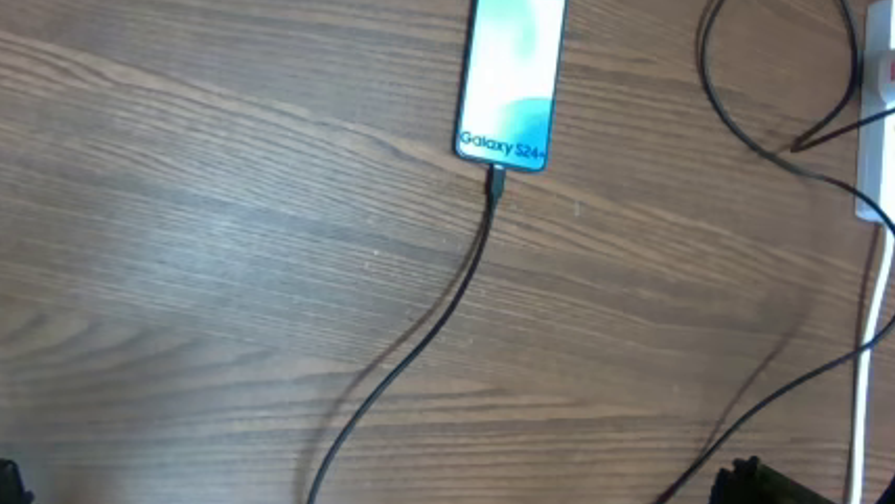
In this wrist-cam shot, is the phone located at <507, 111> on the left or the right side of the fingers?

right

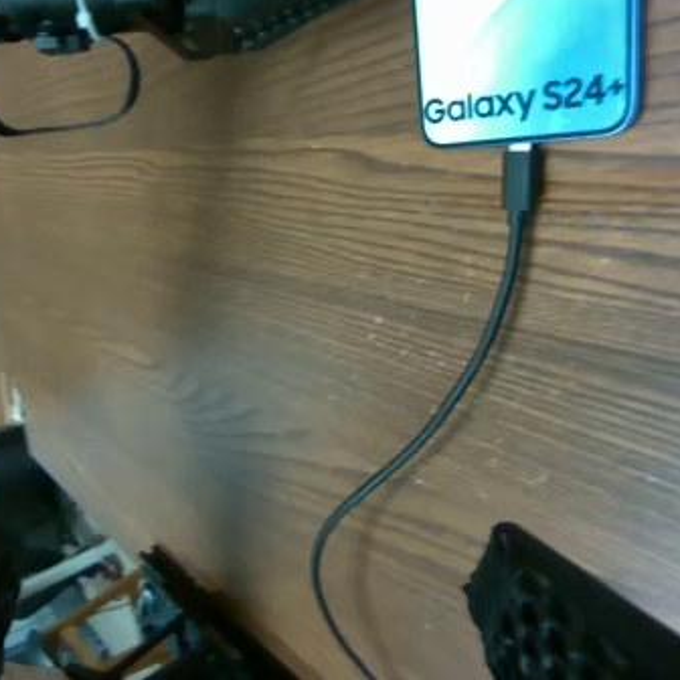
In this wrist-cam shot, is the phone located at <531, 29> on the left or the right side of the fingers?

right

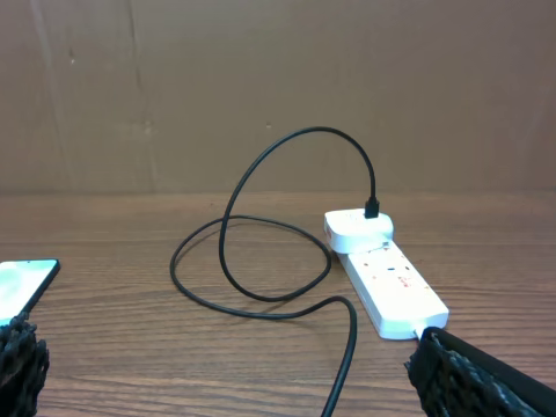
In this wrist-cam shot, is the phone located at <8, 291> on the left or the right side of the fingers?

left

